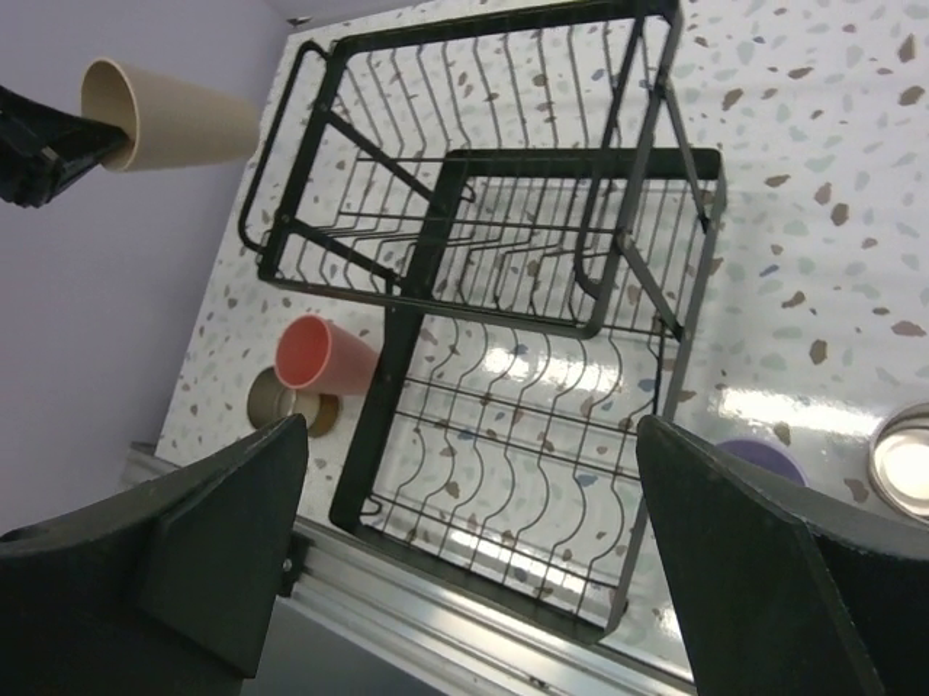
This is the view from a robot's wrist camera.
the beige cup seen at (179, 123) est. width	7 centimeters.
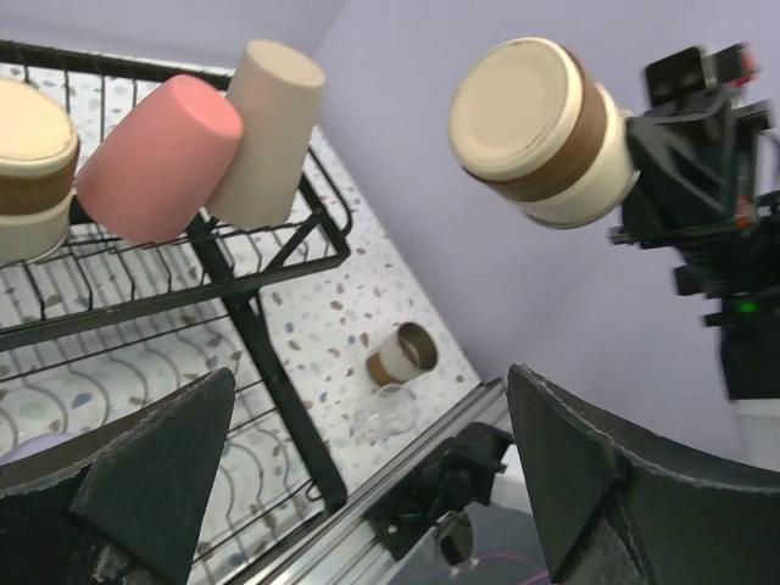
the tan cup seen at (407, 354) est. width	7 centimeters.
